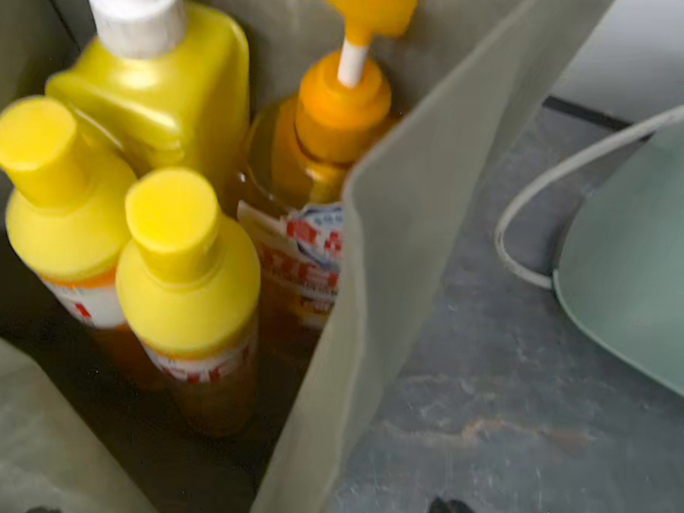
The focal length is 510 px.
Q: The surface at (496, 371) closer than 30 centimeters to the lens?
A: no
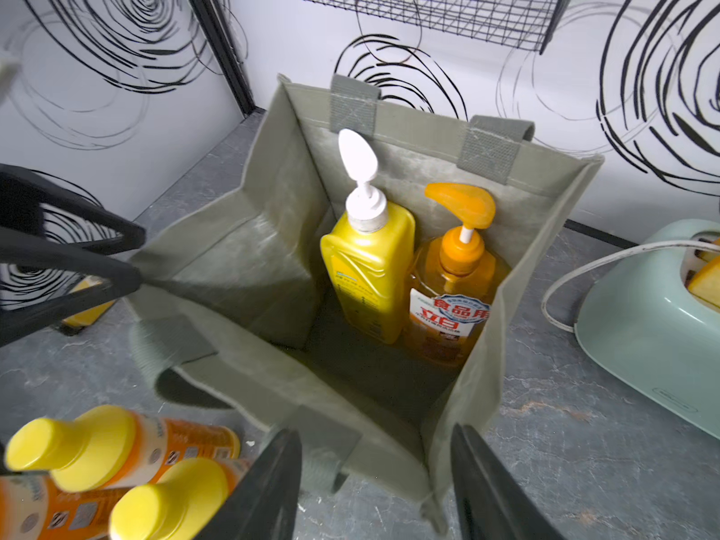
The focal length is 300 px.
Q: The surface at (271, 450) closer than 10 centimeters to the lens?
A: yes
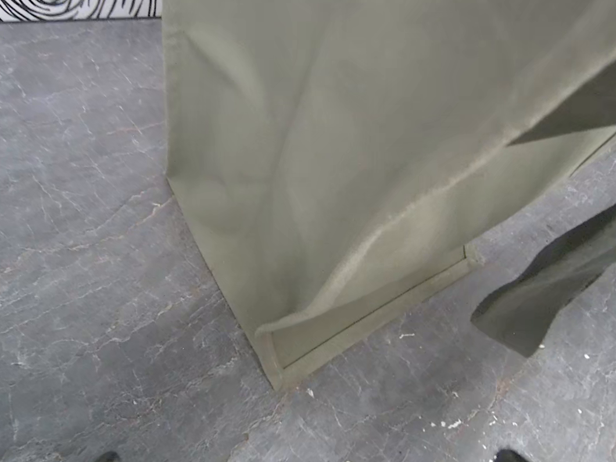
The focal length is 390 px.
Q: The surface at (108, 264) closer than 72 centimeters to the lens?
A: yes
